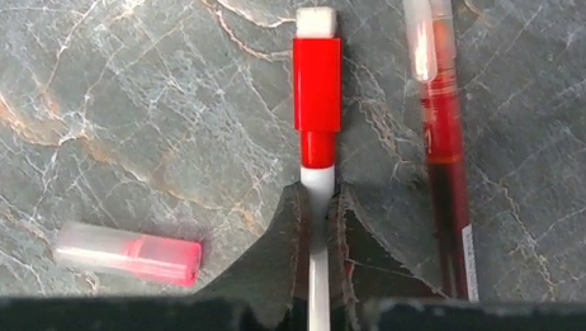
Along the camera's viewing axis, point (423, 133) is 14.6 centimeters out.
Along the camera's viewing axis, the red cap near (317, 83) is 13.5 centimeters out.
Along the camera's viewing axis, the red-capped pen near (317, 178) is 14.3 centimeters out.
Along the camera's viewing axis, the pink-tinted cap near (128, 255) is 16.3 centimeters out.
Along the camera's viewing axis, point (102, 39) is 15.1 centimeters out.
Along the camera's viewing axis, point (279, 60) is 14.6 centimeters out.
